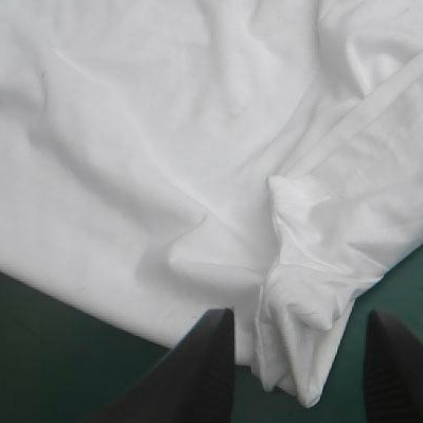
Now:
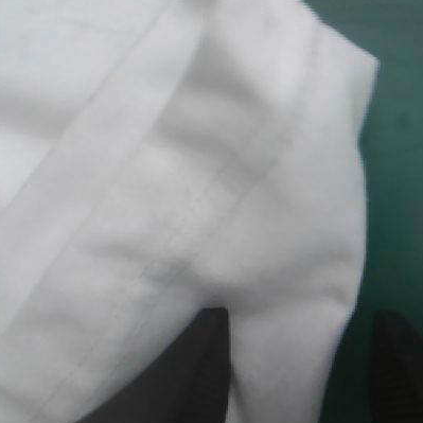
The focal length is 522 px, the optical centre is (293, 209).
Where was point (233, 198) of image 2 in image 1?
out of view
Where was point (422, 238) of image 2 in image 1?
out of view
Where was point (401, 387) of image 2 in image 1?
on the gripper
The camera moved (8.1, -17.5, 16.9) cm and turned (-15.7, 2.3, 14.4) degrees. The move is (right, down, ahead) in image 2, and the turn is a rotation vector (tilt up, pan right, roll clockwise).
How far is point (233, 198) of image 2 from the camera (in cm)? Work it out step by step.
Match in image 1: out of view, so can't triangulate
Depth by eye ≈ 11.6 cm
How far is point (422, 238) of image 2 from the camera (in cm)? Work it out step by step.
Match in image 1: out of view, so can't triangulate
Depth by eye ≈ 13.6 cm
